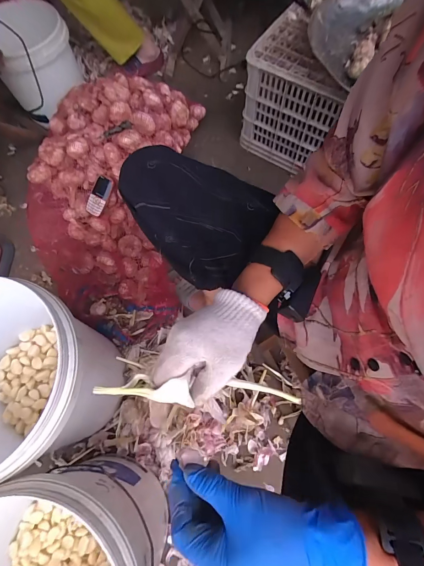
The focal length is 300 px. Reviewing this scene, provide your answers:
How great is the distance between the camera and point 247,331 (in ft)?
1.022

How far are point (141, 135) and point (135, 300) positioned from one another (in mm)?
428

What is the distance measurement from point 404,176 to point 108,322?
71.7cm

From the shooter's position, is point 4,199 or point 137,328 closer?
point 137,328

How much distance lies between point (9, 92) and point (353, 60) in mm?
951

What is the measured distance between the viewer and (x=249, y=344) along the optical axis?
310mm

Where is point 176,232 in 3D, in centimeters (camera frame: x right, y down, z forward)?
(-5.7, -7.9, 46.7)

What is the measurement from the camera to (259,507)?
248 millimetres

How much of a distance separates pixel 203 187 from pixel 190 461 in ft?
1.130

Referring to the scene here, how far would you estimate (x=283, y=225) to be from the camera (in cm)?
35.4

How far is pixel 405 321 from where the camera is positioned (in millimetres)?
235

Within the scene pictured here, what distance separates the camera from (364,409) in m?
0.323

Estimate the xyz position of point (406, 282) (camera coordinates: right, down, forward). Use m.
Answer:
(0.148, 0.000, 0.226)

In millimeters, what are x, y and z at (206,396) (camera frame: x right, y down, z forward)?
(-5, 117, 307)

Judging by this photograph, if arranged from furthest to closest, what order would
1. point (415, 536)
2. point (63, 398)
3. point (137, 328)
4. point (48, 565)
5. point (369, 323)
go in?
point (137, 328) → point (48, 565) → point (63, 398) → point (369, 323) → point (415, 536)

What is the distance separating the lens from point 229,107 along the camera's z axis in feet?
3.470

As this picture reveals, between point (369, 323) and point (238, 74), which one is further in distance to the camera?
point (238, 74)

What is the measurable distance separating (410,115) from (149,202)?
0.344 meters

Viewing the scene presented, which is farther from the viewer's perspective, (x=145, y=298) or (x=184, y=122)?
(x=184, y=122)

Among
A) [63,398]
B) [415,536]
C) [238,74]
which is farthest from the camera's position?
[238,74]

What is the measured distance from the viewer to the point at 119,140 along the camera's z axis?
750mm

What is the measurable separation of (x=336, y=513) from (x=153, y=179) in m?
0.438

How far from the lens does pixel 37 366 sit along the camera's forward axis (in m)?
0.664
